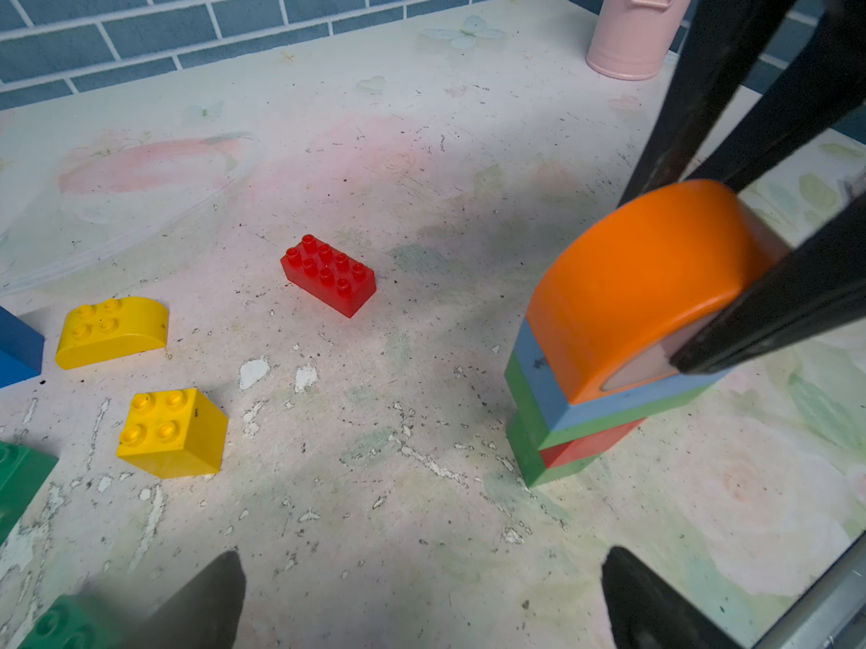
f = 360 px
- From the wrist camera view, how far is the yellow brick at column 172, row 438 from the fingertips, in cm? Reply in plain English.
- That's about 14.4 cm.
